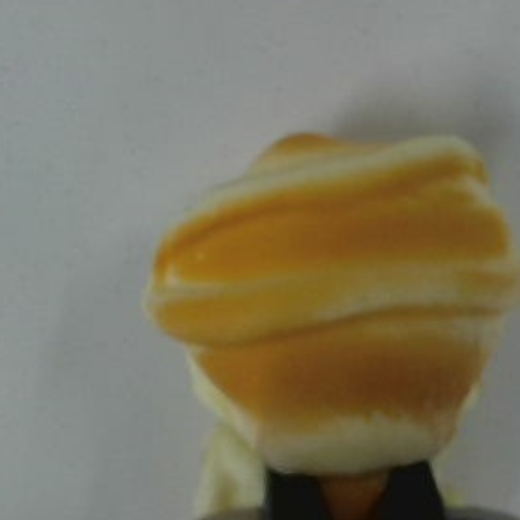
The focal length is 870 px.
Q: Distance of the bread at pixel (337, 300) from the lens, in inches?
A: Close to 4.9 inches.
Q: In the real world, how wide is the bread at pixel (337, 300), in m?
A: Around 0.054 metres, I'd say.
